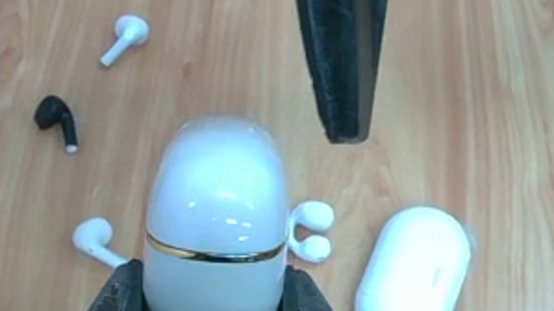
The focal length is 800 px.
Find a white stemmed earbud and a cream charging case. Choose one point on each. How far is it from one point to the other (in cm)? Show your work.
White stemmed earbud: at (130, 26), depth ≈ 42.1 cm
Cream charging case: at (414, 276), depth ≈ 33.5 cm
Difference across the image ≈ 17.7 cm
Depth difference = 42.1 − 33.5 = 8.6 cm
Total distance = √(difference across the image² + depth difference²) = √(17.7² + 8.6²) = 19.7 cm
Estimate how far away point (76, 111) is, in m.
0.413
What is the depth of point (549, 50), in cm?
41.1
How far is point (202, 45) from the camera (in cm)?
42.7
